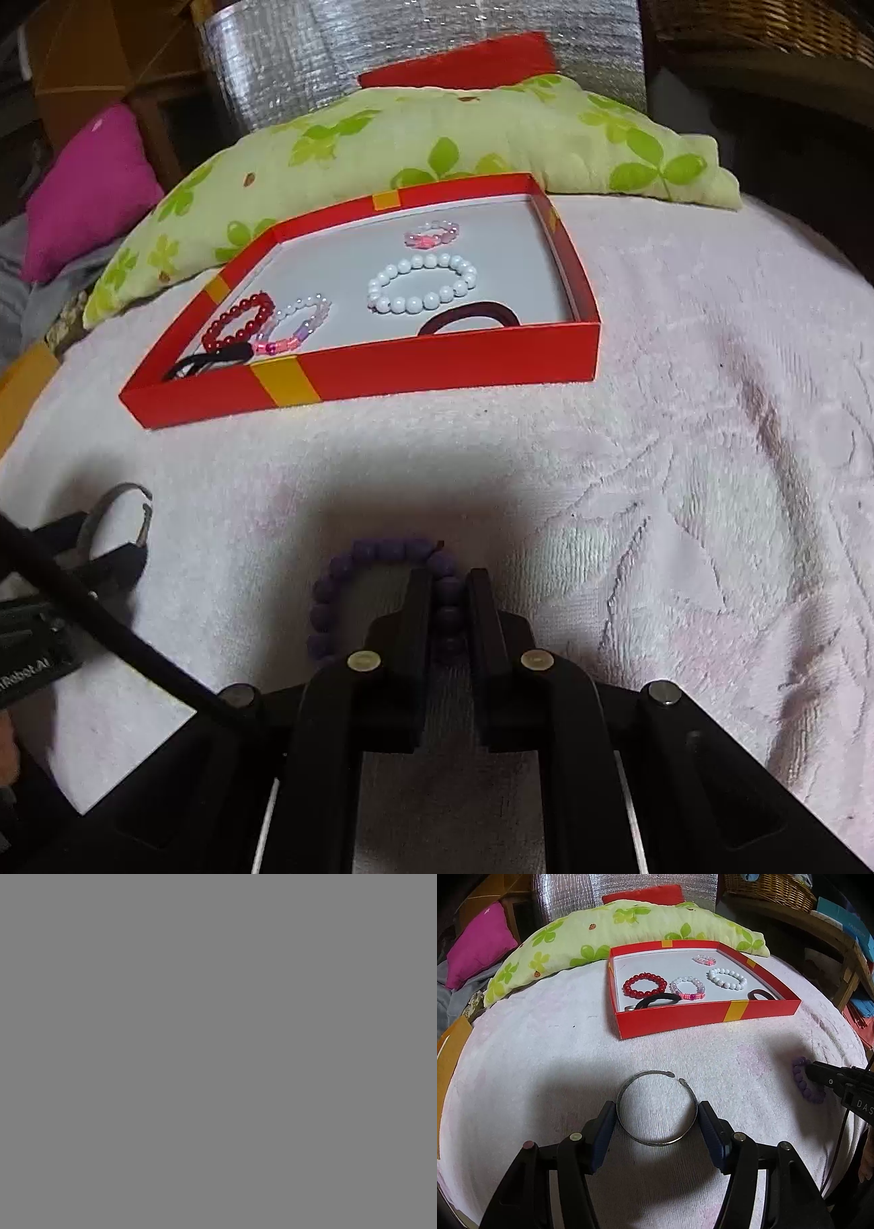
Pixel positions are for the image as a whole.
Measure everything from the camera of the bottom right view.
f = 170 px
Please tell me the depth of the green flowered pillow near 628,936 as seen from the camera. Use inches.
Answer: Roughly 12.0 inches
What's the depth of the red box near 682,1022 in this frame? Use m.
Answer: Roughly 0.164 metres
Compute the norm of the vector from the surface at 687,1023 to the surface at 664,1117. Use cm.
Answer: Roughly 9.6 centimetres
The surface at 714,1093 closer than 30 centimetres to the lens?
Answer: Yes
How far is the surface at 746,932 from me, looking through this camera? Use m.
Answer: Roughly 0.335 metres
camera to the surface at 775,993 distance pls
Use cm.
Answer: Roughly 21.7 centimetres
